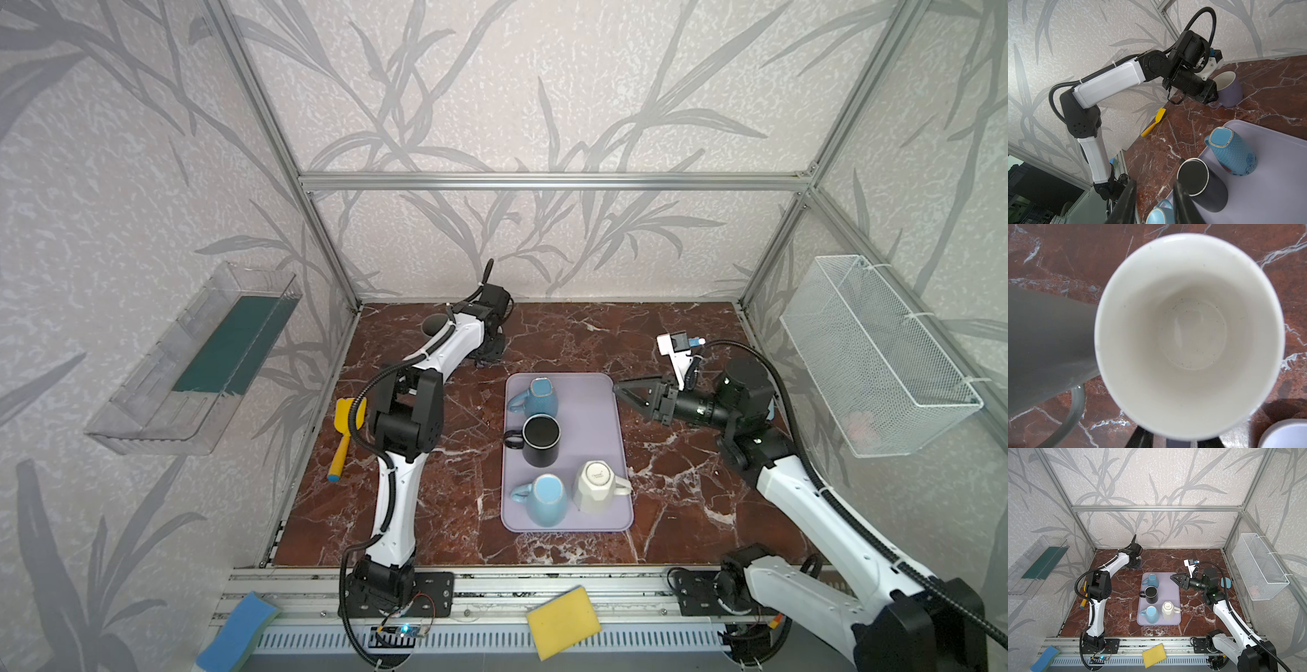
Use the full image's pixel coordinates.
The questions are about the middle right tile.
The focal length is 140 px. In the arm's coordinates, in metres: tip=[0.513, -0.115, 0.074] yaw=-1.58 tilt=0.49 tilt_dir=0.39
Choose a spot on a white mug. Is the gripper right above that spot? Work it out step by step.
White mug: pixel (1189, 334)
Where the gripper would land: (1185, 387)
Gap right in the picture ≈ 0.007 m
Gap up in the picture ≈ 0.053 m
Picture right, in the arm's axes = (cos(yaw), sin(yaw)) = (cos(-1.58), sin(-1.58)) = (-0.009, -1.000)
Picture up, in the arm's axes = (-sin(yaw), cos(yaw)) = (1.000, -0.009)
Move = gap right × picture right + gap up × picture up = 0.007 × (-0.009, -1.000) + 0.053 × (1.000, -0.009) = (0.053, -0.007) m
New position = tip + move = (0.513, -0.115) + (0.053, -0.007) = (0.566, -0.122) m
Length of the move = √(0.053² + (-0.007)²) = 0.053 m
Lined up (within 0.02 m)? 0.053 ≥ 0.02, so no
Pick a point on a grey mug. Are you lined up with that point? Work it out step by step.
Grey mug: pixel (1025, 347)
Where the gripper would land: (1185, 387)
Gap right in the picture ≈ -0.069 m
Gap up in the picture ≈ 0.047 m
Picture right, in the arm's axes = (cos(yaw), sin(yaw)) = (cos(-1.58), sin(-1.58)) = (-0.009, -1.000)
Picture up, in the arm's axes = (-sin(yaw), cos(yaw)) = (1.000, -0.009)
Move = gap right × picture right + gap up × picture up = -0.069 × (-0.009, -1.000) + 0.047 × (1.000, -0.009) = (0.048, 0.069) m
New position = tip + move = (0.513, -0.115) + (0.048, 0.069) = (0.561, -0.046) m
Length of the move = √(0.048² + 0.069²) = 0.084 m
Lined up (within 0.02 m)? 0.084 ≥ 0.02, so no
